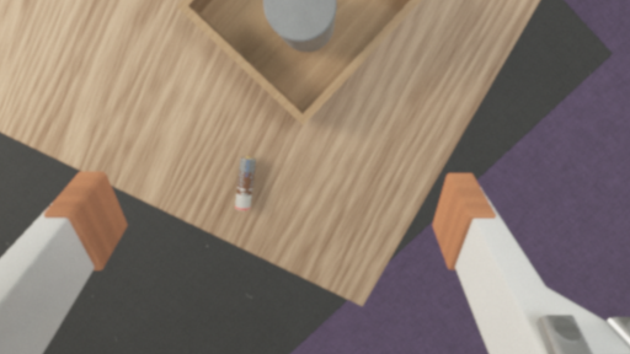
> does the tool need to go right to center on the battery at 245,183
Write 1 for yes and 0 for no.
0
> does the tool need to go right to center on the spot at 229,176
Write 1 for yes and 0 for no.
0
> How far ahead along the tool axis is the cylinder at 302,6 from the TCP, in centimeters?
16.4 cm
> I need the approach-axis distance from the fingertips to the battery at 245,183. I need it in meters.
0.168 m
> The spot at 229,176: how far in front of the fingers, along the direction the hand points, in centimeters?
18.3 cm
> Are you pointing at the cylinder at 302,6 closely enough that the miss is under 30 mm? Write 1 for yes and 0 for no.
1
